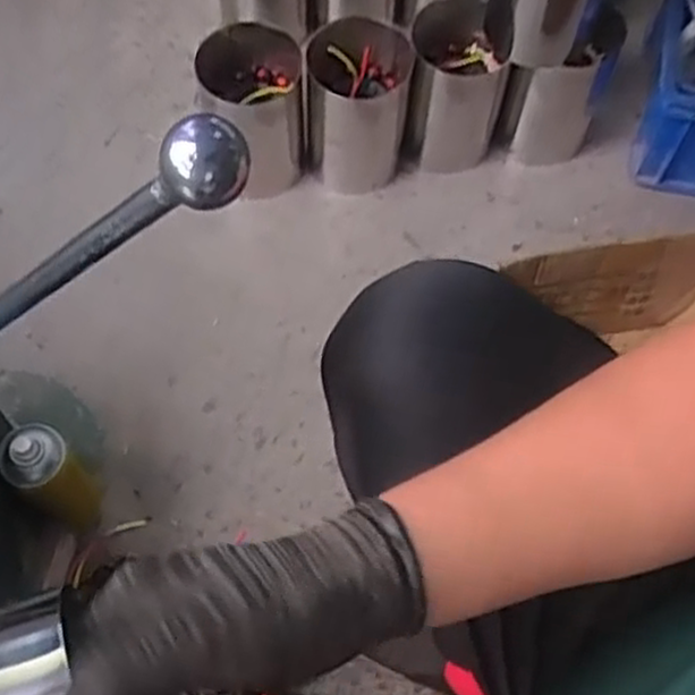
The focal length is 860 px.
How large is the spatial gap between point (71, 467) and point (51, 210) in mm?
362

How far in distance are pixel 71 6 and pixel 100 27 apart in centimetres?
6.2

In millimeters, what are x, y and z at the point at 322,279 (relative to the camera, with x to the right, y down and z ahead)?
(-31, -79, 1071)

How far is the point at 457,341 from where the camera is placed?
507mm

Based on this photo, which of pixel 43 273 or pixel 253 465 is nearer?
pixel 43 273

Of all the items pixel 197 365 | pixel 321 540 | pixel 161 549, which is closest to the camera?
pixel 321 540

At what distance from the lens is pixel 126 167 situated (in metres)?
1.063

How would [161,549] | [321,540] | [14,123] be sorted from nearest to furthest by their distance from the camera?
[321,540], [161,549], [14,123]

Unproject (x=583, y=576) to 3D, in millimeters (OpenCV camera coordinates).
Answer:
(109, 106, 390)

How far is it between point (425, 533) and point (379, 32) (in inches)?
31.81

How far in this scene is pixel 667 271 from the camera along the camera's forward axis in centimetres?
95.9

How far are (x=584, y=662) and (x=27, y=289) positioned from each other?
323 mm

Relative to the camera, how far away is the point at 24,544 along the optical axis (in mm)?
787

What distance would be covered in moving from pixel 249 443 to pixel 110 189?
1.196ft

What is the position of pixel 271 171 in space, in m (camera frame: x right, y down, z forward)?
(-0.096, -0.214, 1.111)

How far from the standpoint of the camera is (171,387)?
38.79 inches

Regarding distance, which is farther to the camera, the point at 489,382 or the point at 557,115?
the point at 557,115

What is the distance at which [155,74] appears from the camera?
4.022 feet

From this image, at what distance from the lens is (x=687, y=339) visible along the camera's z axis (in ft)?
1.337

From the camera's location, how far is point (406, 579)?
1.122 ft

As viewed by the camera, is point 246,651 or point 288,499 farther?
point 288,499

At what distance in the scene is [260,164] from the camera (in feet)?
3.578

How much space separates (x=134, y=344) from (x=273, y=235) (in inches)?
8.75
